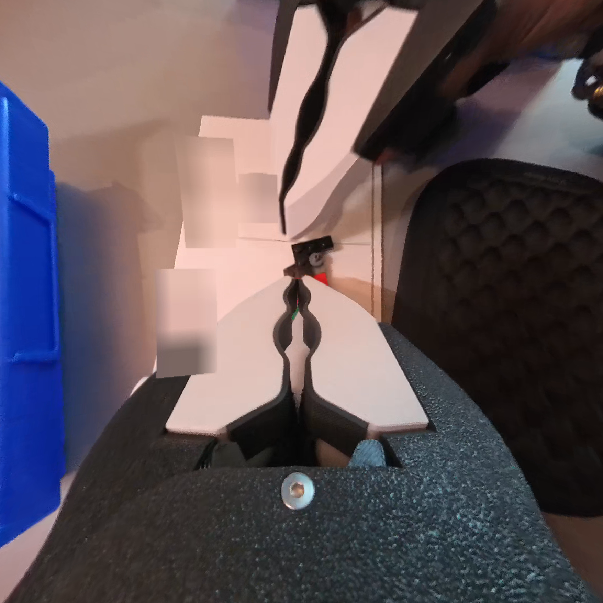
Prompt: Give me the depth of the surface at (367, 298). [inches] A rough figure will do.
Response: 6 in

Prompt: Please compute the straight-line distance between the surface at (584, 552) and the surface at (340, 73). [inches] A rough figure will do.
Response: 9 in

Prompt: For this image, determine the depth of the surface at (3, 6). [inches] A rough figure will do.
Response: 9 in

Prompt: From where this photo was taken, how far away is the surface at (340, 73)? [inches] A rough figure will do.
Response: 4 in

Prompt: What's the depth to the surface at (4, 256)? [inches] A rough figure will do.
Response: 5 in

